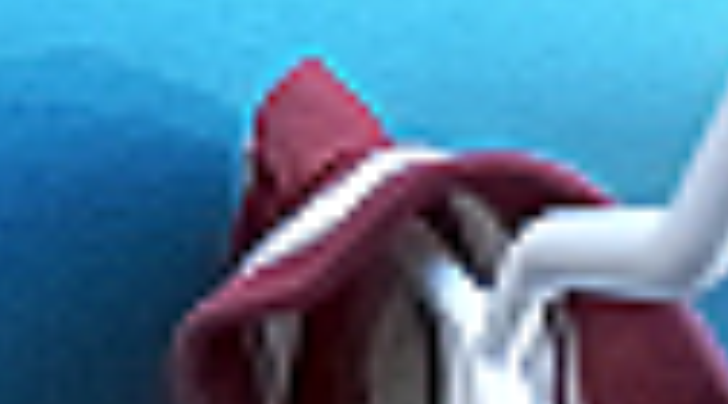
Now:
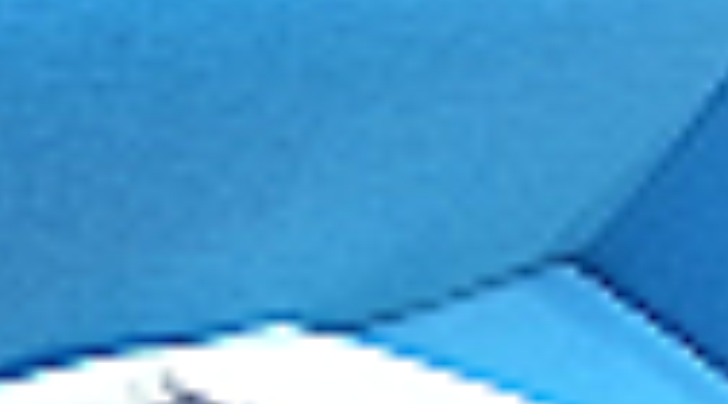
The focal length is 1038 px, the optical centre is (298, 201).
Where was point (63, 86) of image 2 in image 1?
out of view
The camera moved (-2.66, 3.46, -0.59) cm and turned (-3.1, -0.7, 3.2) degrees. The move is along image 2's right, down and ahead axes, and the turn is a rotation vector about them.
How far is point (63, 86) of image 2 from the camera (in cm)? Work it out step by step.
In image 1: out of view, so can't triangulate
Depth by eye ≈ 37.2 cm
